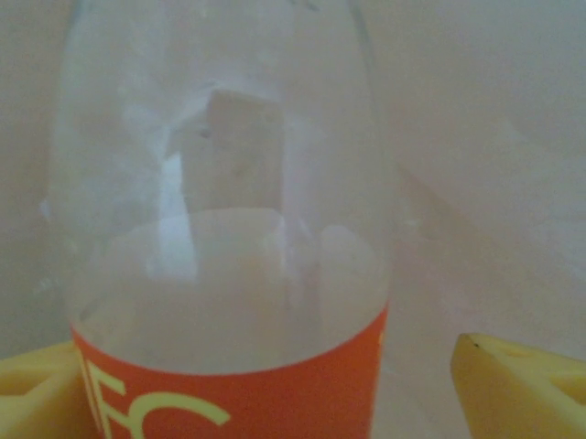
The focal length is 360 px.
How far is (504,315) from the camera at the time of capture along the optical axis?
0.789ft

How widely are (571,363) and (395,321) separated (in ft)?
0.530

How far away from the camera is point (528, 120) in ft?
0.735

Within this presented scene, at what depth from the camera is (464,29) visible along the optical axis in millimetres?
210

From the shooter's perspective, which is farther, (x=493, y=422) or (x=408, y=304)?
(x=408, y=304)

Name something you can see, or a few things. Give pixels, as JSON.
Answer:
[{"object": "orange-label bottle", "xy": [220, 229]}]

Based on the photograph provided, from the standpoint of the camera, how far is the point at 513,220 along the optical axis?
232 millimetres

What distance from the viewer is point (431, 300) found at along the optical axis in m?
0.231

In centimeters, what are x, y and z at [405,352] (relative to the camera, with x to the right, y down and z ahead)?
(7.4, 8.7, 23.4)

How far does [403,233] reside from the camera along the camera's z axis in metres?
0.222

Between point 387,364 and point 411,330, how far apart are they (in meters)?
0.027

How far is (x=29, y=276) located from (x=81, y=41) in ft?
0.422

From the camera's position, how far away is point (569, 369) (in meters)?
0.071

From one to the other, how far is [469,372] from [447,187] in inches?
6.18

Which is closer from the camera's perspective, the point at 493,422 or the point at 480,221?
the point at 493,422

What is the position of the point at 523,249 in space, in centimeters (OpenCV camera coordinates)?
(15.3, 2.0, 23.6)

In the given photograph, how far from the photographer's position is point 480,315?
238 millimetres
